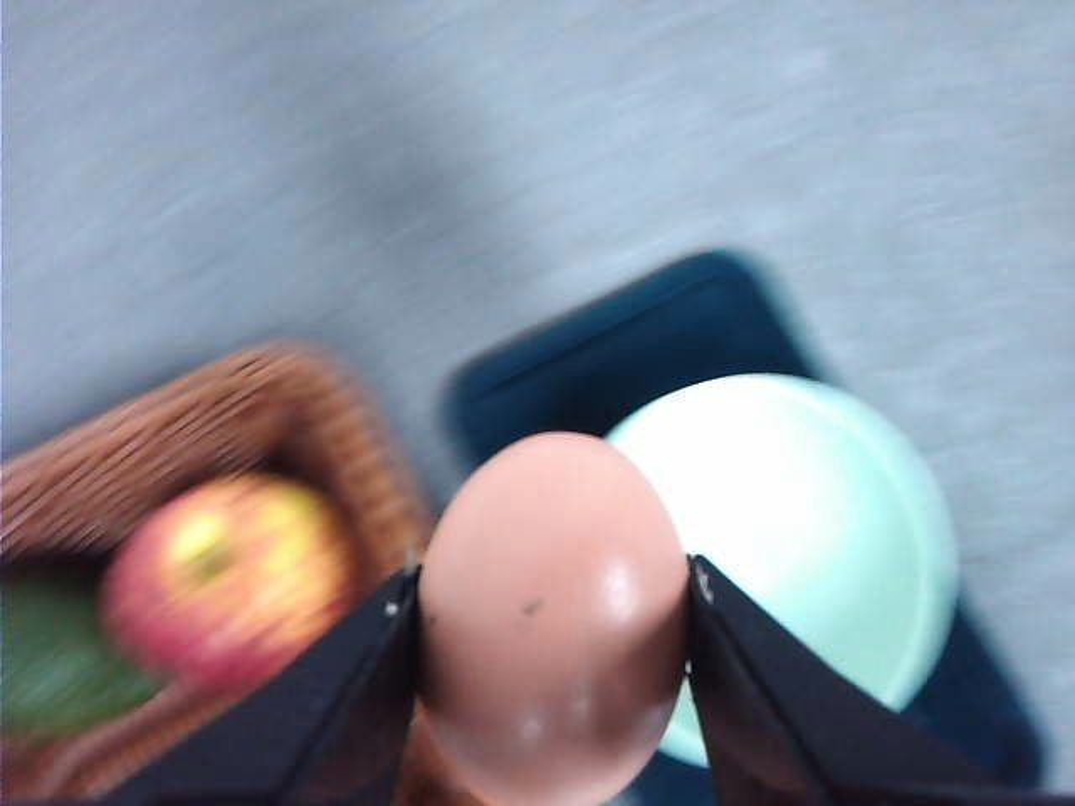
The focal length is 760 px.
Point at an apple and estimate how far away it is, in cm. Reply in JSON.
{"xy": [232, 578], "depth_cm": 24.7}
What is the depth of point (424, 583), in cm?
11.4
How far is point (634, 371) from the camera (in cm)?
35.4
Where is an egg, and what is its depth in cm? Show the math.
Location: (555, 580)
Opposite edges: (422, 619), (686, 619)
Size in pixels = 686 - 422 = 264 px
Physical size ≈ 3.9 cm
Distance from the camera = focal length × physical size / size in pixels = 760 × 3.9 / 264 = 11.2 cm
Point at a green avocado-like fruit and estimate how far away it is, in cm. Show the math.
Location: (69, 680)
Opposite edges: (80, 570), (80, 727)
Size in pixels = 727 - 570 = 157 px
Physical size ≈ 5.6 cm
Distance from the camera = focal length × physical size / size in pixels = 760 × 5.6 / 157 = 27.1 cm
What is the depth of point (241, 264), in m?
0.36
